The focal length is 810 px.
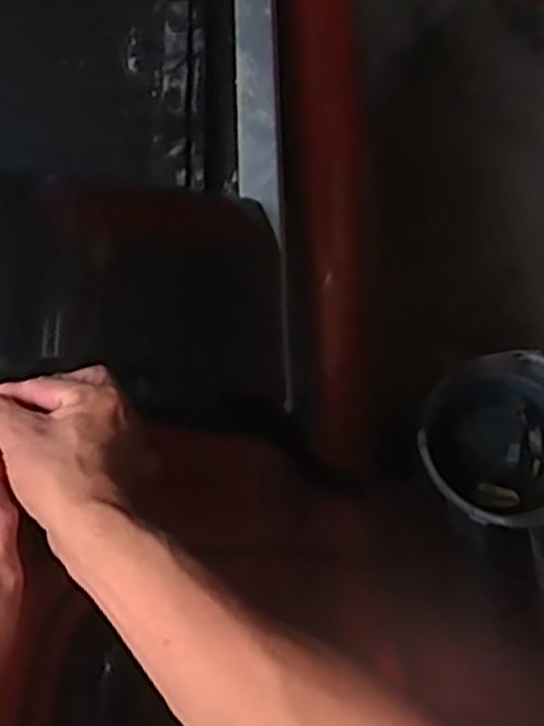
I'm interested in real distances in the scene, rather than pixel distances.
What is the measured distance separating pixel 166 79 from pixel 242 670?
84.0 centimetres

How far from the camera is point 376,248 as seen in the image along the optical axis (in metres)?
1.344

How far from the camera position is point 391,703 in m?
0.386

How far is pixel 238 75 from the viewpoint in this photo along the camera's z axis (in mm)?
1022

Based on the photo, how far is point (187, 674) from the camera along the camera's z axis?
42.2 centimetres

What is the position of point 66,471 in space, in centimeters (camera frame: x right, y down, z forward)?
(-11.9, 6.2, 47.9)

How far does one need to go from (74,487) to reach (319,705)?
18.3 cm

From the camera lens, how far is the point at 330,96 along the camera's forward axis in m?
1.139

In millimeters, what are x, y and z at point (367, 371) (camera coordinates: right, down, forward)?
(157, 13, 1336)

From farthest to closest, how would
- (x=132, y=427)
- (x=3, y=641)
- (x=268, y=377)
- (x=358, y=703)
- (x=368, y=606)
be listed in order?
(x=368, y=606) > (x=268, y=377) > (x=132, y=427) > (x=3, y=641) > (x=358, y=703)

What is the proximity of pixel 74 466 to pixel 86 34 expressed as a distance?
2.627 feet

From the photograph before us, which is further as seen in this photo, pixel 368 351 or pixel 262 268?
pixel 368 351

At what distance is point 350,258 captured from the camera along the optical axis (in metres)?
1.281

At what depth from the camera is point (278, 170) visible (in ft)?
3.208

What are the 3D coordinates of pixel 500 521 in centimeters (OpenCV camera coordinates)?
(33.7, 23.1, 120.6)

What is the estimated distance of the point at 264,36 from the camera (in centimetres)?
103.5

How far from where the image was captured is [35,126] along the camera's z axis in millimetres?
1032

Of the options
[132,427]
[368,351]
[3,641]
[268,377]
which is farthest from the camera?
[368,351]

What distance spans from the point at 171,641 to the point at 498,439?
1.119 metres

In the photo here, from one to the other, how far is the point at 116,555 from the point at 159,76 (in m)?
0.775

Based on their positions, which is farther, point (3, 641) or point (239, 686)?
point (3, 641)

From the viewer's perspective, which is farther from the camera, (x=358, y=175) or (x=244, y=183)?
(x=358, y=175)

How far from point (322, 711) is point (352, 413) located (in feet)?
3.087
